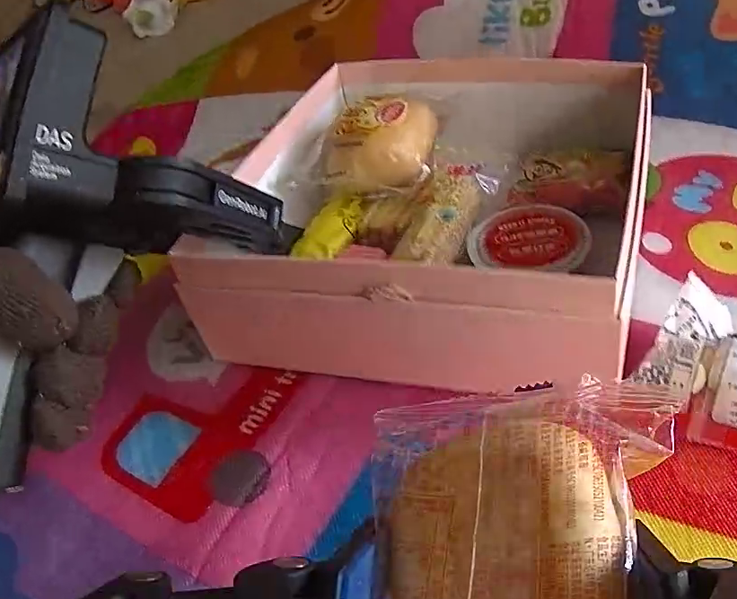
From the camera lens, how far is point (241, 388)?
0.318 meters

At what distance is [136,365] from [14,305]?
139 mm

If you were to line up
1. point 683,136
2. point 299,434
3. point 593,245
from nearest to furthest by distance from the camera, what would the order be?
point 299,434
point 593,245
point 683,136

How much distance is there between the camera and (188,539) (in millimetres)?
259

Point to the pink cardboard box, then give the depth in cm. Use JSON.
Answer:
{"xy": [402, 314], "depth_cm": 26.4}

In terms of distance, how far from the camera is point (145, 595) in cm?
8.4

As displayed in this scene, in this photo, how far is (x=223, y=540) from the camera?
25.6 centimetres

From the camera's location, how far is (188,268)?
0.293 meters

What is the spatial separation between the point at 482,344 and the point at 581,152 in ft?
0.576

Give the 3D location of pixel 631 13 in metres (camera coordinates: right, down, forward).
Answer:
(0.176, -0.208, 0.421)

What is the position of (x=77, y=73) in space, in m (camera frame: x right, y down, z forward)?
(-0.114, -0.087, 0.231)

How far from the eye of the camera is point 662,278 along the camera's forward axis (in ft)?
1.012

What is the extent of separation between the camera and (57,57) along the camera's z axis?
22.4cm

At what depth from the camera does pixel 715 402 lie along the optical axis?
233 millimetres

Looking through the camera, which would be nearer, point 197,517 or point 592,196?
point 197,517

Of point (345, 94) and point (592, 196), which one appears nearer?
point (592, 196)

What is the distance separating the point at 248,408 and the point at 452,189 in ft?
0.483

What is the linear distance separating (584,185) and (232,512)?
0.244 m

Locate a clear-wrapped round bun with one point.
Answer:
[506,530]
